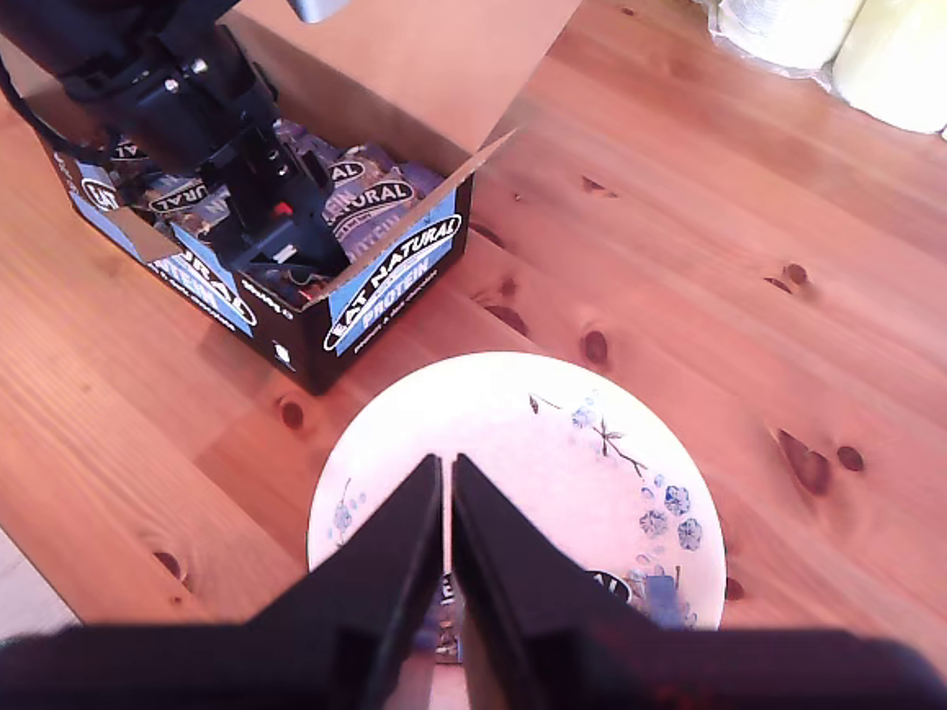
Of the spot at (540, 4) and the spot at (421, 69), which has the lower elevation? The spot at (421, 69)
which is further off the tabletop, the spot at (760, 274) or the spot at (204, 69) The spot at (204, 69)
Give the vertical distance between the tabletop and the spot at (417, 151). Approximately 7 centimeters
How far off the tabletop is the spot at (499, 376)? Approximately 3 centimeters
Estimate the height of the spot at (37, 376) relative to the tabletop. Approximately 0 centimeters
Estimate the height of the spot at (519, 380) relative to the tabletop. Approximately 3 centimeters
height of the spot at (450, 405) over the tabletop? Approximately 2 centimeters
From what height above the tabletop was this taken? Approximately 38 centimeters
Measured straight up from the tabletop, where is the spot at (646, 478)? Approximately 2 centimeters
